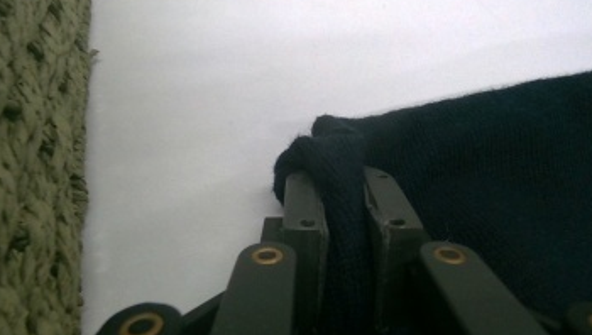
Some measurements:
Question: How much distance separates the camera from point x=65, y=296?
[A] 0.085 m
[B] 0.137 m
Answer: A

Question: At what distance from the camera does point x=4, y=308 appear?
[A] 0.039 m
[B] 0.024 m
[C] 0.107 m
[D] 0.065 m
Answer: D

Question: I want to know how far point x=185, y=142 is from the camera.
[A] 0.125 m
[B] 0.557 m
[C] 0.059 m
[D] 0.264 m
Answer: A

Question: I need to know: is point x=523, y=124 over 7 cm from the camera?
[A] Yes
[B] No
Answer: A

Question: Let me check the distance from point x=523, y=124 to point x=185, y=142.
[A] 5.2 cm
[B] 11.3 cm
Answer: B

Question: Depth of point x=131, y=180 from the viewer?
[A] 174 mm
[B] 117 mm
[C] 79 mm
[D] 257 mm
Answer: B

